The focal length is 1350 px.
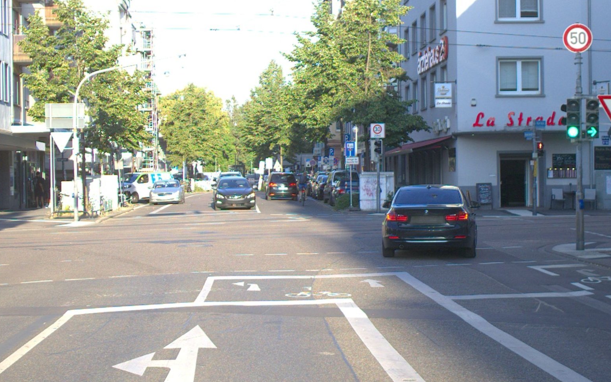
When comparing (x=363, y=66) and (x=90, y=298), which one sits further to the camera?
(x=363, y=66)

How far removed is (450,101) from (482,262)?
33704 mm

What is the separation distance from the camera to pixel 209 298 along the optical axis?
666 inches

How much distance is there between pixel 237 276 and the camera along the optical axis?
67.4 feet

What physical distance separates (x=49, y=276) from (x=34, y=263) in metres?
2.71

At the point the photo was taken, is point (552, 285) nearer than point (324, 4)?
Yes

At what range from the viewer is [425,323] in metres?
14.5

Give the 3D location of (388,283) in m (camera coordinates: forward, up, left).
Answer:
(19.69, -1.34, -1.21)

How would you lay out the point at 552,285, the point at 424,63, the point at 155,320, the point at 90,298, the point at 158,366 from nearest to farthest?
the point at 158,366 → the point at 155,320 → the point at 90,298 → the point at 552,285 → the point at 424,63

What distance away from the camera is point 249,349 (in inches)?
475

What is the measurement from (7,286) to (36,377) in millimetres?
9400

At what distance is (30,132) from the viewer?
65.2 metres

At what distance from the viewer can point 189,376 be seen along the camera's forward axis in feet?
33.5

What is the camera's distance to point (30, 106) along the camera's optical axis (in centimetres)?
6526

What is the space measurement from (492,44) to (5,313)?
142ft

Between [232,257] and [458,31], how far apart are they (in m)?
36.5

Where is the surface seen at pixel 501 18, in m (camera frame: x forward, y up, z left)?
(56.76, 7.17, -8.19)

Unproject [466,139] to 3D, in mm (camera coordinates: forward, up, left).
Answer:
(57506, 2162, -6841)

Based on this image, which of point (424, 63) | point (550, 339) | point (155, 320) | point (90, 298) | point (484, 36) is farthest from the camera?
point (424, 63)

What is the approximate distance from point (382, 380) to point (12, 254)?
16.9m

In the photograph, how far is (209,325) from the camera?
13858 mm

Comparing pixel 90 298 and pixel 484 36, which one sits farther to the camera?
pixel 484 36

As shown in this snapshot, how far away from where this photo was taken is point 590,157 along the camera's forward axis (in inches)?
2242
